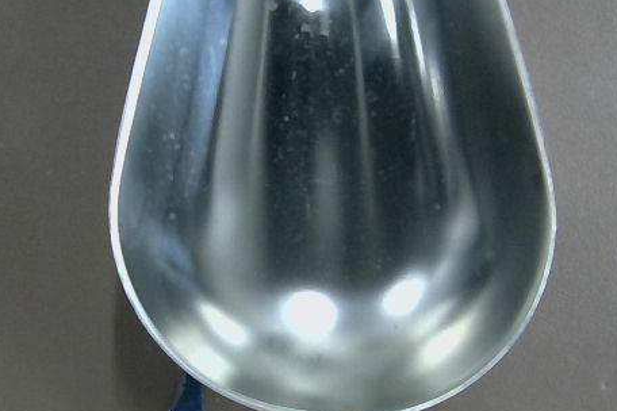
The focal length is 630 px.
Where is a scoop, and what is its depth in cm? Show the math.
Location: (334, 210)
Edge pixels: (126, 290), (540, 290)
Size in the image = 540 − 126 = 414 px
Physical size ≈ 9.4 cm
Depth = focal length × physical size ÷ size in the image = 630 × 9.4 ÷ 414 = 14.3 cm
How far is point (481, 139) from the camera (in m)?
0.15
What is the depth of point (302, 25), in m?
0.16
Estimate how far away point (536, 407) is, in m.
0.18
